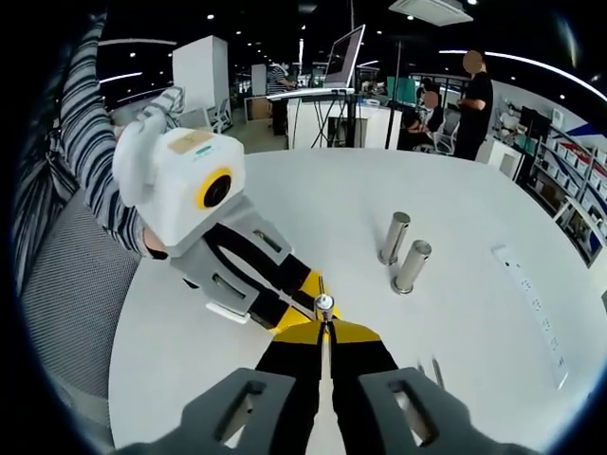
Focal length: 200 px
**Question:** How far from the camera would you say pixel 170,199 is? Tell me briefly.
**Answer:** Maybe 7.8 cm.

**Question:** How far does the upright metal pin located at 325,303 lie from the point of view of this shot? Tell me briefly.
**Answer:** Estimated at 12.7 cm.

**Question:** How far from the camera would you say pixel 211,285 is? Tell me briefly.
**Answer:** Around 11.7 cm.

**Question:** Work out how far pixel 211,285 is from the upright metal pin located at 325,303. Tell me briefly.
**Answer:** The distance is about 7.8 cm.

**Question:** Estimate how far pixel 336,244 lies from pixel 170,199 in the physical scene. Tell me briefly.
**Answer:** They're about 20.8 cm apart.

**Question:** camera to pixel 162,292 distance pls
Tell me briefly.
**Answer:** That's 18.9 cm.

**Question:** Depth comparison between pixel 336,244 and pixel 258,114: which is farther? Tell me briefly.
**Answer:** Looks like pixel 258,114.

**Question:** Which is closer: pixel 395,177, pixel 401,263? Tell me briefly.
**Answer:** Pretty sure it's pixel 401,263.

